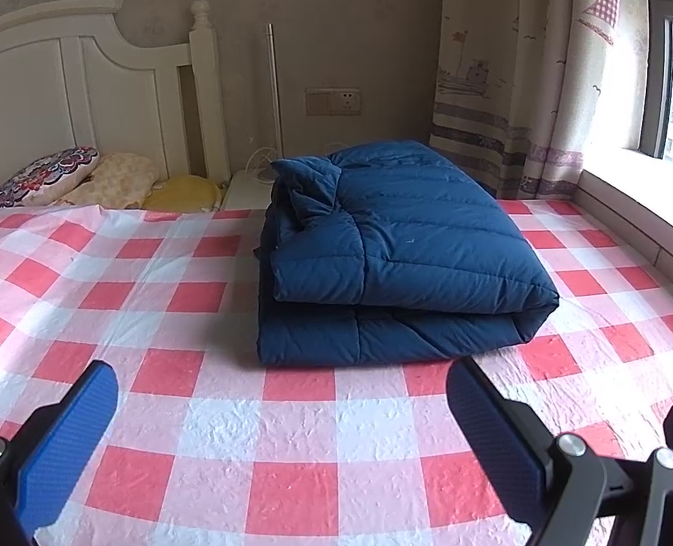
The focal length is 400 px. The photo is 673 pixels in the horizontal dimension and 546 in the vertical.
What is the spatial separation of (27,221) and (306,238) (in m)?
0.46

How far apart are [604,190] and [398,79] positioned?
803mm

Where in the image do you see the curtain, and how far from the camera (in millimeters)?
(528,20), 629 millimeters

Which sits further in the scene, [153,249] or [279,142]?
[279,142]

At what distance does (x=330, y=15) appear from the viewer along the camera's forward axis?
1.02 meters

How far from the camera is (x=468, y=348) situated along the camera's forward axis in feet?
1.05

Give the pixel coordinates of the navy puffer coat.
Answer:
(400, 258)

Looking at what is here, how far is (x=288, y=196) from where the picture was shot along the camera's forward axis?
43.1 centimetres

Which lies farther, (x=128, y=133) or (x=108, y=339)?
(x=128, y=133)

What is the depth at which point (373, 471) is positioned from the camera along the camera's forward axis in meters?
0.25

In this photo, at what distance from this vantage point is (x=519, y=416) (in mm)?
86

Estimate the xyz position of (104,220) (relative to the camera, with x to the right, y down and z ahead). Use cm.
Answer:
(-35.6, -7.9, 54.0)

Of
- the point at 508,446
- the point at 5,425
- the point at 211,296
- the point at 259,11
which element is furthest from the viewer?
the point at 259,11

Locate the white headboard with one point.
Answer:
(52, 98)

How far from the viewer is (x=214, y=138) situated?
3.733ft

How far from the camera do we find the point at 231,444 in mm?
261

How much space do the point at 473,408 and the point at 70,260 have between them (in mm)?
526

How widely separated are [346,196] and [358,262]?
0.11 metres

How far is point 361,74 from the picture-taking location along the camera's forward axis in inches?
44.76

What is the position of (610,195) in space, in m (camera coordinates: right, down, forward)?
(0.471, -0.120, 0.551)

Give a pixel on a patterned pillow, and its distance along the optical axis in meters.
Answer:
(46,176), 0.812 meters
